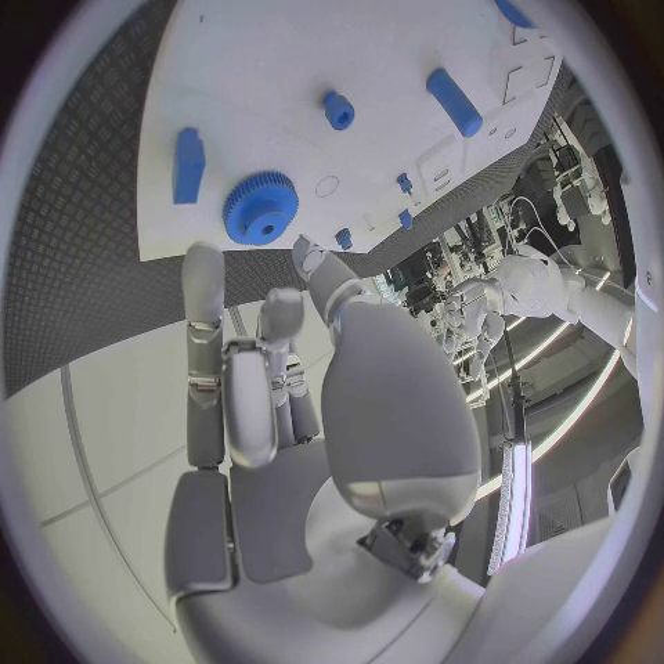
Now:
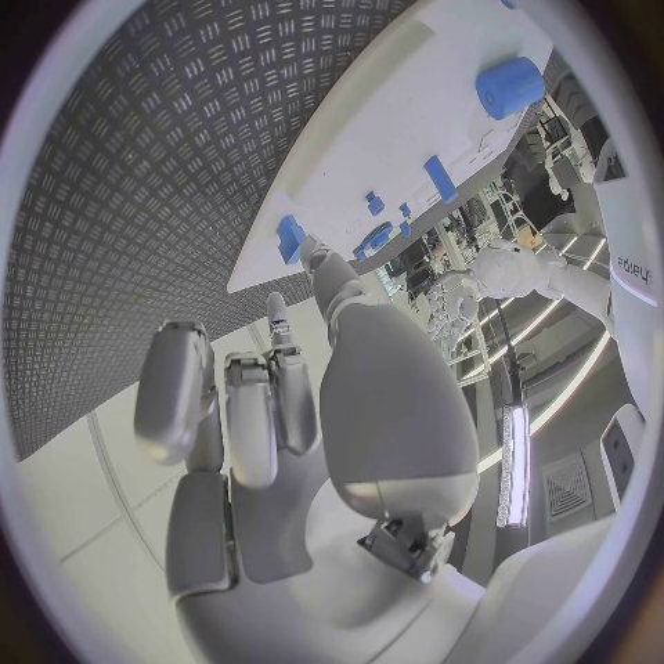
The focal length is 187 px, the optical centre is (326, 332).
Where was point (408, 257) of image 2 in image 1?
[410, 271]
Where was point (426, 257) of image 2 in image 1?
[429, 274]
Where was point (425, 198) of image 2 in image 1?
[433, 173]
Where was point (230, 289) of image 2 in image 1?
[151, 253]
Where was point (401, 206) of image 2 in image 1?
[401, 177]
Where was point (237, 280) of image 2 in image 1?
[155, 238]
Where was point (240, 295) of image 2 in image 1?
[174, 266]
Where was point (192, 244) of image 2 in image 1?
[77, 173]
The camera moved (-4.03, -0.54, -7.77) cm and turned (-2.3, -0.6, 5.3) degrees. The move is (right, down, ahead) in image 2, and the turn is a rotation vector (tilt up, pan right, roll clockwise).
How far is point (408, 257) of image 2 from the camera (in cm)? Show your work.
In image 1: (410, 271)
Lens distortion: too large to triangulate
Depth by eye ≈ 184.5 cm
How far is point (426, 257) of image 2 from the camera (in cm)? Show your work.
In image 1: (429, 274)
Lens distortion: too large to triangulate
Depth by eye ≈ 173.7 cm
